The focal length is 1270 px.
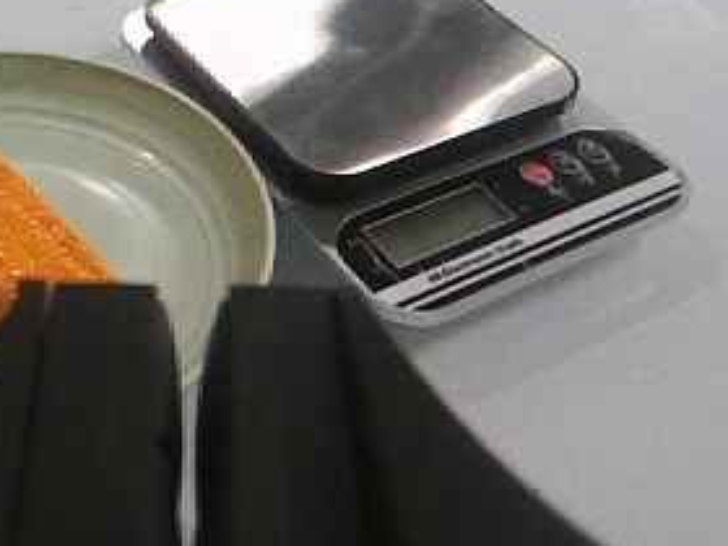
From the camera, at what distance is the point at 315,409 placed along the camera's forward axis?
0.099 meters

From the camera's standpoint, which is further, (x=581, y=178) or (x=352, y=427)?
(x=581, y=178)

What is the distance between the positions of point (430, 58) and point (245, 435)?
0.428 meters

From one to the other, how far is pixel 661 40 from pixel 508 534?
565 millimetres

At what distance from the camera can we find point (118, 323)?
104mm

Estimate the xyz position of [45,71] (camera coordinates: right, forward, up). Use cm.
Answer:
(-12.6, 49.3, 7.9)

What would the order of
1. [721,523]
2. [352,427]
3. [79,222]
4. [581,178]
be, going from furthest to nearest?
1. [581,178]
2. [79,222]
3. [721,523]
4. [352,427]

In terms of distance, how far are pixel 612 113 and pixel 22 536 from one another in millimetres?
509

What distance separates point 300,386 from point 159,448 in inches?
0.57

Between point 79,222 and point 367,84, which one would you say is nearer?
point 79,222

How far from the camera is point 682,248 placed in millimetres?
510

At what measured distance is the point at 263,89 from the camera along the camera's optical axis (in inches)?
18.88

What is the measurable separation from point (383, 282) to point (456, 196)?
55mm

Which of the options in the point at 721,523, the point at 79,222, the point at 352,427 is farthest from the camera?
the point at 79,222

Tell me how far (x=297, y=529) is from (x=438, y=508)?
0.010 m

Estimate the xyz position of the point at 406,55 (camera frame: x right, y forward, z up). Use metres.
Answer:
(0.018, 0.510, 0.086)

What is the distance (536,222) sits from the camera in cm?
46.9

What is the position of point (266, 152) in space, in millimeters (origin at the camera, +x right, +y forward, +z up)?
(-35, 461, 43)

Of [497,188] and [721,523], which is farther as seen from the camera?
[497,188]

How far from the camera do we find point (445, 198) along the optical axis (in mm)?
470

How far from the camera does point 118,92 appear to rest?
0.491 metres

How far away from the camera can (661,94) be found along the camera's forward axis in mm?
584

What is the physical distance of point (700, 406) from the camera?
453mm
